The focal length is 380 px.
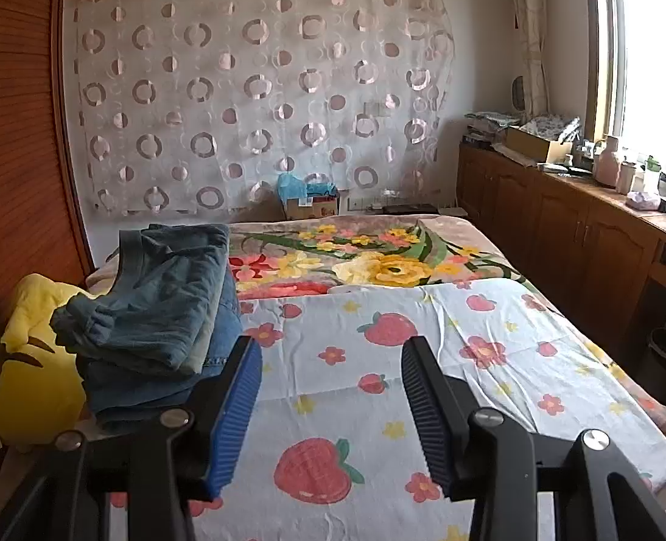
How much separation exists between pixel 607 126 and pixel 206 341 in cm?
220.1

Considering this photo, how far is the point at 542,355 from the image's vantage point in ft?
1.484

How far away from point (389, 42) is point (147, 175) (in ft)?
5.250

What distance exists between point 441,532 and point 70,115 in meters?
2.388

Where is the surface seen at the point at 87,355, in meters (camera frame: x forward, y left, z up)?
(0.311, 0.246, -0.088)

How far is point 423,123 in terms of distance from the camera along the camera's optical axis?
6.895ft

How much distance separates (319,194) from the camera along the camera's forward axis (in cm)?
208.3

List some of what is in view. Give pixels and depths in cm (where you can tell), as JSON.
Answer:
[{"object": "yellow plush", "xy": [25, 376], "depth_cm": 44.3}, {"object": "strawberry-print sheet", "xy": [336, 431], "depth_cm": 36.5}, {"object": "cardboard box", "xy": [313, 211]}, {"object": "floral blanket", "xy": [367, 260], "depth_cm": 130.7}]

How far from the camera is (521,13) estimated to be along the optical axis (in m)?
1.630

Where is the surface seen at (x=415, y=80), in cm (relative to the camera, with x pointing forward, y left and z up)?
(197.4, -49.0, 112.0)

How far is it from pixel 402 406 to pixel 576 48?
2.188m

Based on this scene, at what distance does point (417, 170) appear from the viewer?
87.85 inches

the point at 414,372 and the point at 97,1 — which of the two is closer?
the point at 414,372

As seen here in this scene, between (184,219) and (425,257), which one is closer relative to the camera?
(425,257)

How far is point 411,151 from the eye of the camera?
2.169 meters

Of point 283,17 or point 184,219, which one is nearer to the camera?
point 283,17

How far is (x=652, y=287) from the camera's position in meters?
1.079

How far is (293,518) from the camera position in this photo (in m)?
0.274
